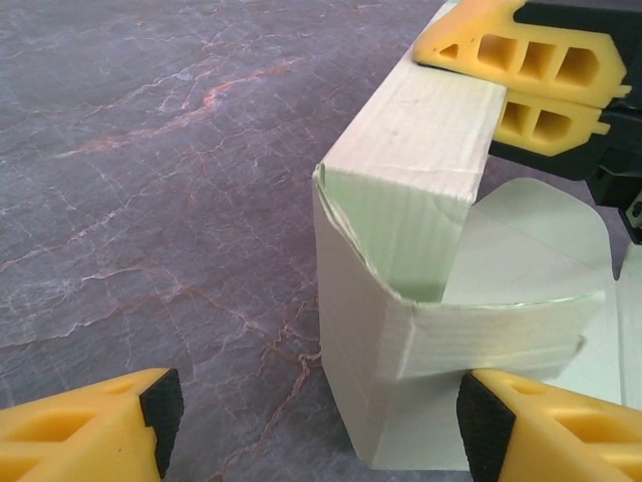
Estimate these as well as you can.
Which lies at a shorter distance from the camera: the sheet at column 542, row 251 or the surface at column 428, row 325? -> The surface at column 428, row 325, it seems.
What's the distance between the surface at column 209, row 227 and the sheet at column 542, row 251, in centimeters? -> It comes to 19.4cm.
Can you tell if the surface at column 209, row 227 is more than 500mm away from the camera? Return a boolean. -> False
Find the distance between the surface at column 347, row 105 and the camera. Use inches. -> 11.3in from the camera.
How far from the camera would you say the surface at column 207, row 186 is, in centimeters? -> Looks like 21.8cm.
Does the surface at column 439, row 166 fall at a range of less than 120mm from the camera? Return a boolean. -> True
